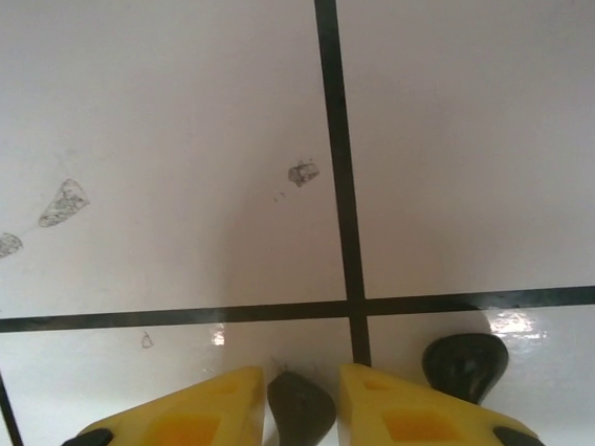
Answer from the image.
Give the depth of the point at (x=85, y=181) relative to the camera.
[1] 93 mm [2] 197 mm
1
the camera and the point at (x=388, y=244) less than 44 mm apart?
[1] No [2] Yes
1
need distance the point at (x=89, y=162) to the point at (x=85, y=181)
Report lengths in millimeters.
5 mm.
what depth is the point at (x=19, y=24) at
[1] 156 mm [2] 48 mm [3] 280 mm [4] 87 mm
4
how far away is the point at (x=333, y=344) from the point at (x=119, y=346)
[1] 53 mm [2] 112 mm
1
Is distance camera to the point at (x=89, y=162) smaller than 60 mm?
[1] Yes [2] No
2
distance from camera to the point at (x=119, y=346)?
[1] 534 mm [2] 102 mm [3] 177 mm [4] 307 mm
2
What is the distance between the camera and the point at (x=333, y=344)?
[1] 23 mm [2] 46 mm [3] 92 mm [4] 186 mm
3
